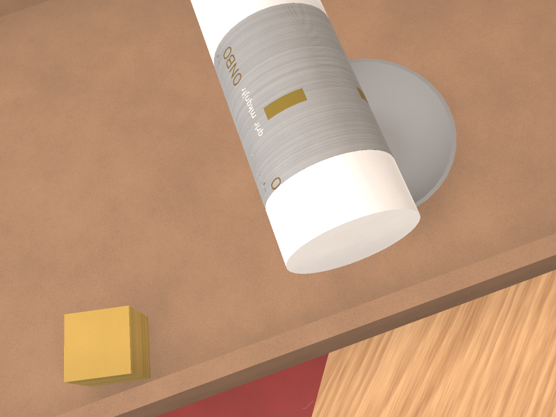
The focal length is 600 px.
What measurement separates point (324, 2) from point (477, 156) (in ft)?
0.632

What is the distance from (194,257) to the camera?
1.524 ft

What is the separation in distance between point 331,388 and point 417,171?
0.568ft

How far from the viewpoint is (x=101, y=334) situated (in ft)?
1.328

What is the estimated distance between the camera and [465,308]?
1.433 ft

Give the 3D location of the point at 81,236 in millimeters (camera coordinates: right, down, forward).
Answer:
(-155, 22, 479)

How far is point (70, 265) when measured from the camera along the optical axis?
472 mm

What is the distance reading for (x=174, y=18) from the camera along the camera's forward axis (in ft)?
1.781

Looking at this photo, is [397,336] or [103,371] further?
[397,336]

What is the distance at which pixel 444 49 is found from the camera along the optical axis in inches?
19.95

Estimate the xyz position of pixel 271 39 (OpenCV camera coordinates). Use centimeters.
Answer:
(-0.4, -10.6, 38.1)

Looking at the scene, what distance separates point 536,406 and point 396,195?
0.189 metres

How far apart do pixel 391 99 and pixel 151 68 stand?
0.209m

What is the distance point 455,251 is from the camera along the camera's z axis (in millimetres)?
447

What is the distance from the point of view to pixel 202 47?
20.85 inches

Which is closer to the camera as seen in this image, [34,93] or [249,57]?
[249,57]

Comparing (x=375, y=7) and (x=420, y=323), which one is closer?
(x=420, y=323)
